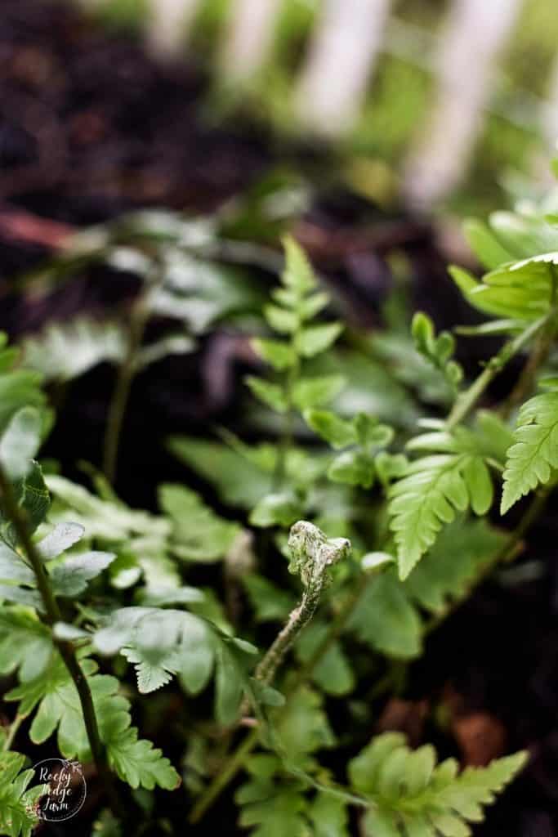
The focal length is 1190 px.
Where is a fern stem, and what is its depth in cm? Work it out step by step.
Position in the image: (298, 682)
Edge pixels: (190, 822), (373, 576)
Span in pixels = √((373 - 190)² + (822 - 576)²) = 307 px
Real span ≈ 9.7 cm
Depth = focal length × real span / span in pixels = 1190 × 9.7 / 307 = 37.6 cm
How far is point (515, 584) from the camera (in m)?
0.481
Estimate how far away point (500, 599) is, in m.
0.484
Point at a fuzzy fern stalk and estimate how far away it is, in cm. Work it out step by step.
Position in the image: (314, 583)
Edge pixels: (267, 683), (322, 532)
Span in pixels = √((322 - 267)² + (683 - 532)²) = 161 px
Real span ≈ 4.3 cm
Depth = focal length × real span / span in pixels = 1190 × 4.3 / 161 = 31.8 cm
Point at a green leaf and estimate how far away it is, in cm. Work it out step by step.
Position in the image: (176, 653)
Edge pixels: (106, 623), (245, 683)
Span in pixels = √((245 - 106)² + (683 - 623)²) = 151 px
Real span ≈ 3.9 cm
Depth = focal length × real span / span in pixels = 1190 × 3.9 / 151 = 30.7 cm
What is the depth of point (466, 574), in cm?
41.8
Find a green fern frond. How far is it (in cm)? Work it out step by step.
Position in the image: (435, 499)
Edge pixels: (396, 545), (479, 454)
Span in pixels = √((479 - 396)² + (545 - 454)²) = 123 px
Real span ≈ 3.5 cm
Depth = focal length × real span / span in pixels = 1190 × 3.5 / 123 = 33.9 cm
